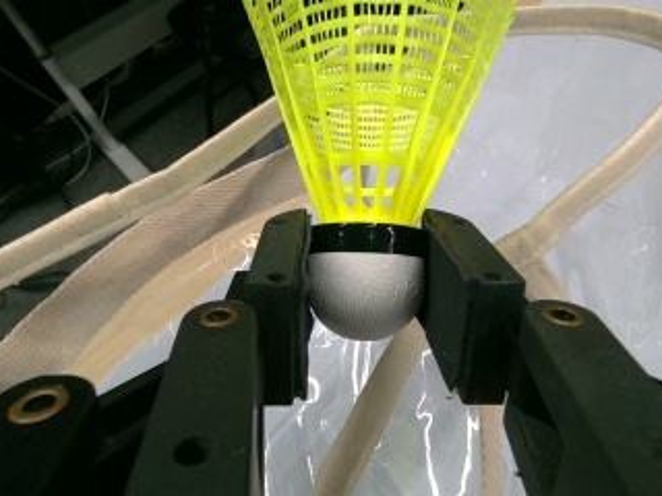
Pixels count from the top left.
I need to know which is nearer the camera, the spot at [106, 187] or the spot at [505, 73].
the spot at [505, 73]
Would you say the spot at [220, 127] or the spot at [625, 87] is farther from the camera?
the spot at [220, 127]
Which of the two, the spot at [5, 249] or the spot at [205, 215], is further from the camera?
the spot at [205, 215]
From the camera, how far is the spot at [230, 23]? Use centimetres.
110.3 cm
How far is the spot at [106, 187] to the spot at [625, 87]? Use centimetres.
150.4 cm
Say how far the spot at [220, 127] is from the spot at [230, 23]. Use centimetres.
48.4 cm
